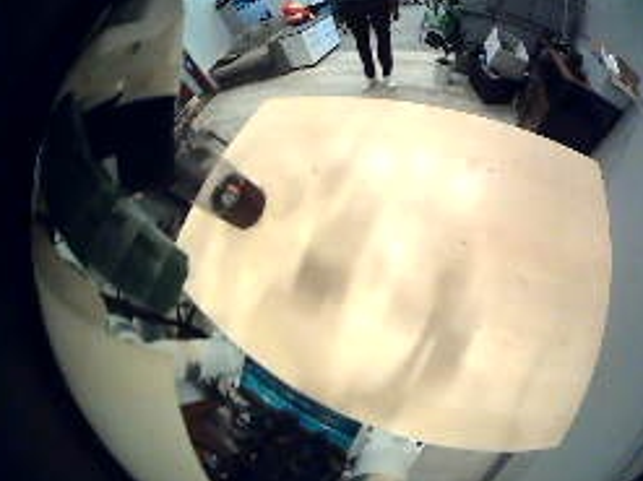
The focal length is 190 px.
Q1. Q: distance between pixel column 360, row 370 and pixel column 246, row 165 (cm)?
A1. approx 63.2 cm

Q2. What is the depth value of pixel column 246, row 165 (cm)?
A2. Maybe 60.7 cm.

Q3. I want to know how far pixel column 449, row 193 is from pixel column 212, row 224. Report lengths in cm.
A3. Looks like 64.8 cm.

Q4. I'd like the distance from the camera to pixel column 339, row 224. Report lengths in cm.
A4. 40.8 cm, roughly.

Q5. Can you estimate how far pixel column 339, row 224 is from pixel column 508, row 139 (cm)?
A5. I'd say 47.0 cm.

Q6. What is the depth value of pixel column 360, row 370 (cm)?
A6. Looks like 31.3 cm.

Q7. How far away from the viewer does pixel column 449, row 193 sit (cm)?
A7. Depth: 32.5 cm.

